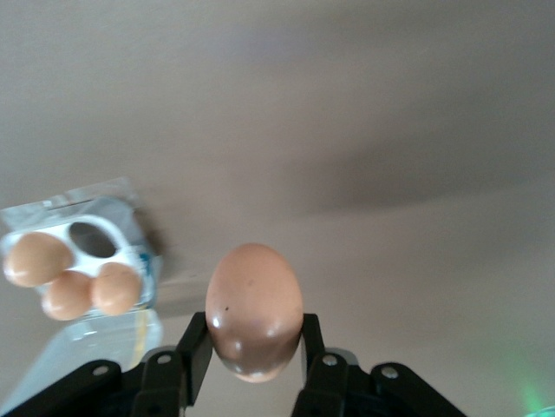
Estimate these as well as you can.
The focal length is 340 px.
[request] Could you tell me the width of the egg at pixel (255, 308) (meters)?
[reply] 0.043 meters
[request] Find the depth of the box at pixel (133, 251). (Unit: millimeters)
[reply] 282 millimeters
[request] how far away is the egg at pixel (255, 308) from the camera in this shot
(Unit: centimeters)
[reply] 13.8 centimeters
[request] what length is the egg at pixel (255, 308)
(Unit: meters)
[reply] 0.061 meters
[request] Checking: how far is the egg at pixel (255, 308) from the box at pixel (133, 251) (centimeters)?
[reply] 18.3 centimeters
